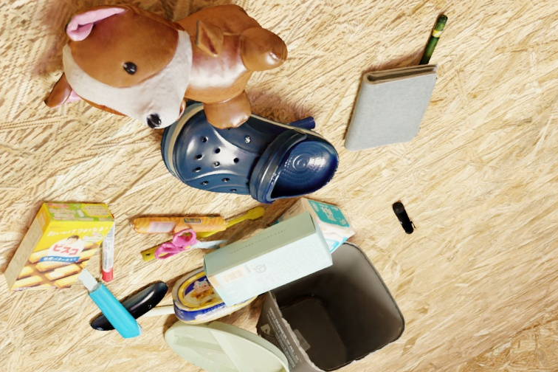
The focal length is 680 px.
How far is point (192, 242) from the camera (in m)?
0.947
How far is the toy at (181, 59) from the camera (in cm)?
60.6
